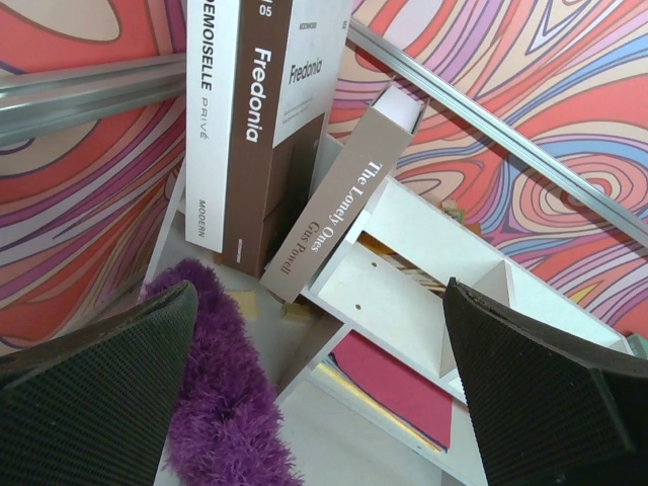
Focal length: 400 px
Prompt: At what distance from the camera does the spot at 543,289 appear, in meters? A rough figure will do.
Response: Around 0.51 m.

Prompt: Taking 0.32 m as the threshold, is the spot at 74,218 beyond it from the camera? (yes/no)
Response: Yes.

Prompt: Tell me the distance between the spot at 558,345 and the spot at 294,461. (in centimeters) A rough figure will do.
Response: Around 57 cm.

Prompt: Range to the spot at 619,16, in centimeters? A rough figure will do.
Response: Around 57 cm.

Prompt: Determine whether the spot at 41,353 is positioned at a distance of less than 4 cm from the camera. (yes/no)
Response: No.

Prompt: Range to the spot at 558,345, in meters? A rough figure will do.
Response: Around 0.08 m.

